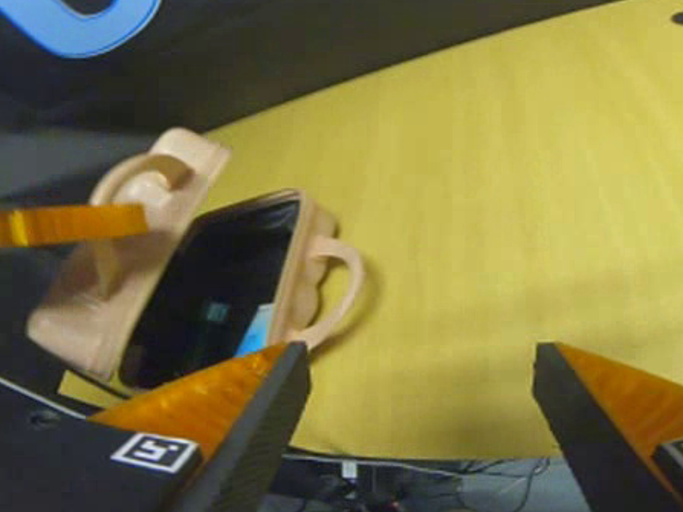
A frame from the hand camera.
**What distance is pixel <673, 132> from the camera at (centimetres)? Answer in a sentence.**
From the lens, pixel <673, 132> is about 37.5 cm away.

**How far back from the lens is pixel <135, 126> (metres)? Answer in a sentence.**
Along the camera's viewing axis, pixel <135, 126> is 0.781 m out.

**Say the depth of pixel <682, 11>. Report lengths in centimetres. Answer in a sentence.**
The camera is separated from pixel <682, 11> by 46.6 cm.

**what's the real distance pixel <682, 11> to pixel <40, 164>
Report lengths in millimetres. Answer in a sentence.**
The straight-line distance between pixel <682, 11> and pixel <40, 164> is 1173 mm.

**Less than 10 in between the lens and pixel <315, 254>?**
No.

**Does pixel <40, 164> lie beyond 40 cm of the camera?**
Yes.

